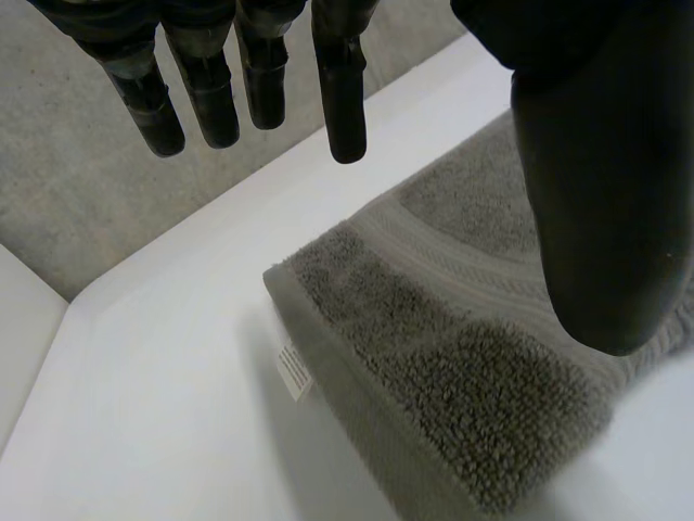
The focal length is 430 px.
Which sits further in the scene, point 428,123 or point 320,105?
point 320,105

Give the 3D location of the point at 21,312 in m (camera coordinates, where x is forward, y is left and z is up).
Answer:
(0.485, 0.376, -0.055)

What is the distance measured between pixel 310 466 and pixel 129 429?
16.1cm

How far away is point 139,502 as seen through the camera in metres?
0.242

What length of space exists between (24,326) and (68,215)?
16.5cm

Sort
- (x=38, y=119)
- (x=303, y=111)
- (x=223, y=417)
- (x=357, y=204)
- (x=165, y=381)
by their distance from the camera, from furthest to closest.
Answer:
(x=303, y=111) > (x=38, y=119) > (x=357, y=204) > (x=165, y=381) > (x=223, y=417)

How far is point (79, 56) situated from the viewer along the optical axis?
51.2 centimetres

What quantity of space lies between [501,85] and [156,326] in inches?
16.37

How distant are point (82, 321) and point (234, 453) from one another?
14.40 inches

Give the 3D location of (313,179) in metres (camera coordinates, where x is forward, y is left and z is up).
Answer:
(0.491, 0.039, 0.097)

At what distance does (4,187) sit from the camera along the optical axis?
53.0cm

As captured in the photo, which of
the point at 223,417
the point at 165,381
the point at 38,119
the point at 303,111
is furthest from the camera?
the point at 303,111

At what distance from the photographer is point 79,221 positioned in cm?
57.7

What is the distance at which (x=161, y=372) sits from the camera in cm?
32.9

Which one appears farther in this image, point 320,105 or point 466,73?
point 320,105

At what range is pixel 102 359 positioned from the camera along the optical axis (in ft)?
1.299

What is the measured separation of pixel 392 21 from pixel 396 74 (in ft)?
0.243

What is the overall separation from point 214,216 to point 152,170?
0.377 ft

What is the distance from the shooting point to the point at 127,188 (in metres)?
0.584

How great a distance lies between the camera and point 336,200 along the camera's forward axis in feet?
1.359

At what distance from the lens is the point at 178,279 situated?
1.497 feet

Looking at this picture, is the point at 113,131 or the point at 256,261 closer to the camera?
the point at 256,261

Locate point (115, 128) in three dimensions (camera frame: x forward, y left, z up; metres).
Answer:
(0.552, 0.304, 0.177)
